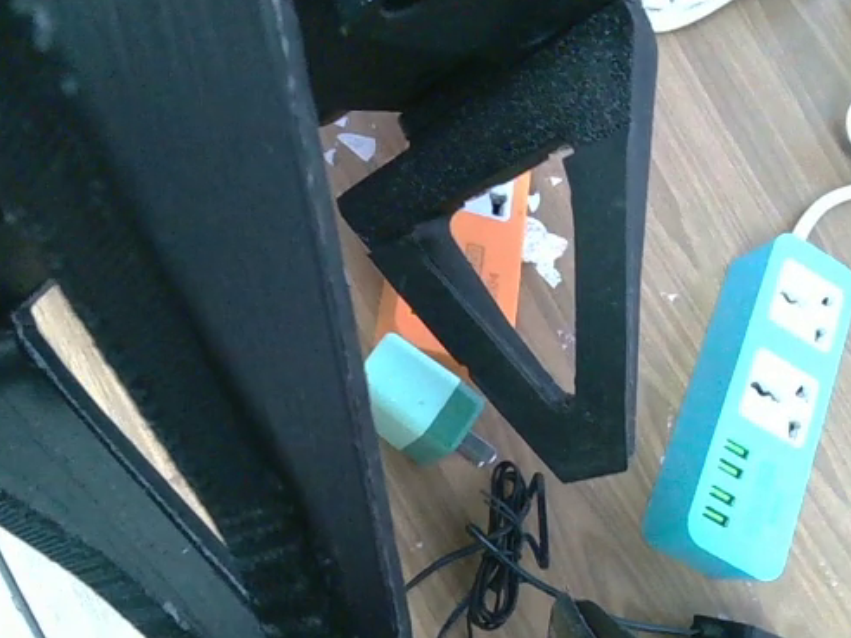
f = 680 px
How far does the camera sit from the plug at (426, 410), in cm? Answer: Looks like 24.1 cm.
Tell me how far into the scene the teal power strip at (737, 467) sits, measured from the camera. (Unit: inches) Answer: About 11.1 in.
